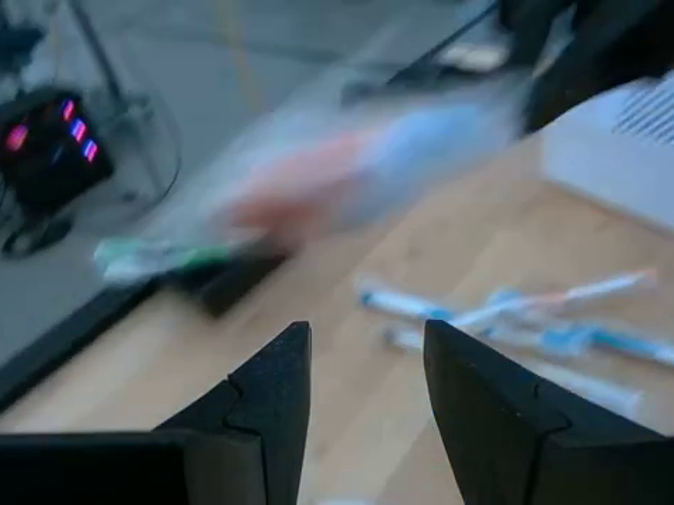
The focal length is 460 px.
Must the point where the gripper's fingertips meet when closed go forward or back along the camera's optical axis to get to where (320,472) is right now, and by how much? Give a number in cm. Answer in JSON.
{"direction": "forward", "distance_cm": 20.8}

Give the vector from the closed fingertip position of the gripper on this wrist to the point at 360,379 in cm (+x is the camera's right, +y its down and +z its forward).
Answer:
(1.2, 8.3, 25.9)

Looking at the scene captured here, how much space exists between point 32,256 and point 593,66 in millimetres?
2341

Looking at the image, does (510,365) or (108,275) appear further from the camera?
(108,275)

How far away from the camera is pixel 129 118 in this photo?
9.510ft

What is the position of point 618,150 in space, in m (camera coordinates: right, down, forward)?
(0.257, -0.093, 0.421)

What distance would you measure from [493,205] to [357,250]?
159 millimetres

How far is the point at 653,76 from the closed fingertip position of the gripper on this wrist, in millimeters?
166

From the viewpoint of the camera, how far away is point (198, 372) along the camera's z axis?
1.289 ft

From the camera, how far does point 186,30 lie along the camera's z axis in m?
4.078

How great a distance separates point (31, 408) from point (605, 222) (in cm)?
56.6

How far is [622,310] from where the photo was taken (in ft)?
1.251

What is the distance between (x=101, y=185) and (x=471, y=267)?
7.752 feet

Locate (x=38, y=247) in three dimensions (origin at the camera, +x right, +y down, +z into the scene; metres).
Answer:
(-1.371, -0.023, 2.030)

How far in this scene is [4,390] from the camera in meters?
0.385

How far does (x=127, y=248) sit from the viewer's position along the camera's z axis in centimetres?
43.1

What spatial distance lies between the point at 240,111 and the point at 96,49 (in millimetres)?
1004

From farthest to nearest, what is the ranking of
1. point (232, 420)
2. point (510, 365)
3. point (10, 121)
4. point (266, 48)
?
point (266, 48), point (10, 121), point (510, 365), point (232, 420)

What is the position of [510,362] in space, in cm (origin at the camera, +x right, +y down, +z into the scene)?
(3.1, 2.0, 8.2)

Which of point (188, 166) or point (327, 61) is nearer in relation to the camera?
point (188, 166)

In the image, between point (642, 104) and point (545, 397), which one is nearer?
point (545, 397)

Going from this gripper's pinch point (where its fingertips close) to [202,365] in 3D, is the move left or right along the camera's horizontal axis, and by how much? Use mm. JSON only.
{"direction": "left", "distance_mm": 125}

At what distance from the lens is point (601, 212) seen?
470 mm

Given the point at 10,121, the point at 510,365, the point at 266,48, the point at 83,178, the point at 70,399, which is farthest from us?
the point at 266,48

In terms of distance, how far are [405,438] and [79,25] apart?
3.313 metres

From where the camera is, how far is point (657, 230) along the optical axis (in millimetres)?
441

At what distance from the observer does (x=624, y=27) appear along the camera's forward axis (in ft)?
0.515
